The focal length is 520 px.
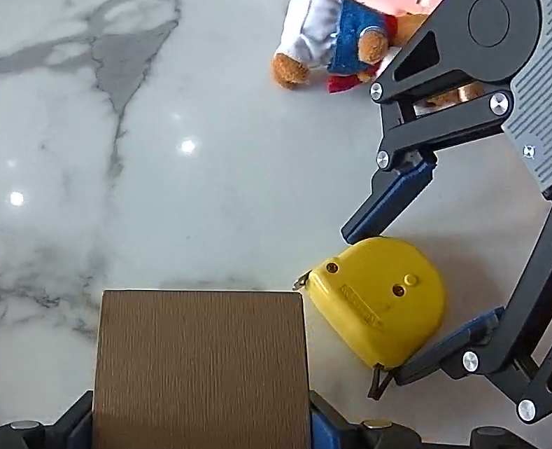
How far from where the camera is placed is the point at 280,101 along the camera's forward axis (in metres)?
0.288

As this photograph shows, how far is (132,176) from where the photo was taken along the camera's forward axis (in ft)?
0.829

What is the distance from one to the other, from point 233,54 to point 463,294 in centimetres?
18.8

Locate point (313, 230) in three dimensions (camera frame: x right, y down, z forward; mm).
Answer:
(18, 3, 246)

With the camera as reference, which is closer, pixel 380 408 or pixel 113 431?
pixel 113 431

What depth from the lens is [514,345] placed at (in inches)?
5.83

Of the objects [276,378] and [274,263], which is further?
[274,263]

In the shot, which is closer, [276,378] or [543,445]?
[276,378]

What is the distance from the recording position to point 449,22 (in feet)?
0.543

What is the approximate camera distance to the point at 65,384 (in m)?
0.197

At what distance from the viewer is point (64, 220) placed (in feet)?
0.773

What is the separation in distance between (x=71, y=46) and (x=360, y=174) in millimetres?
194

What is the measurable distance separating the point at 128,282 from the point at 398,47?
0.570 feet

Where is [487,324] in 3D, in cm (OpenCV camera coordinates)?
(6.9, 3.0, 15.8)

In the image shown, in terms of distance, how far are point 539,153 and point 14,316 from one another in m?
0.214

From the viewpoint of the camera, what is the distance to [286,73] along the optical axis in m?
0.260

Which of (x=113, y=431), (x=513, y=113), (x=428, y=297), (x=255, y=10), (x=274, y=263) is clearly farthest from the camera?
(x=255, y=10)

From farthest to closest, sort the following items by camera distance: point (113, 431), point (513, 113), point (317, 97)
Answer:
1. point (317, 97)
2. point (513, 113)
3. point (113, 431)

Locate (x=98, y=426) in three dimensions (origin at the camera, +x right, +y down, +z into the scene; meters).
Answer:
(-0.043, 0.049, 0.117)

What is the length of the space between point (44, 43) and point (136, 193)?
5.66 inches

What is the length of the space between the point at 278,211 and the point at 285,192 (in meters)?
0.012

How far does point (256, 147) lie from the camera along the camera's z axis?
269 millimetres

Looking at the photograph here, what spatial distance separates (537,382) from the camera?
138 millimetres
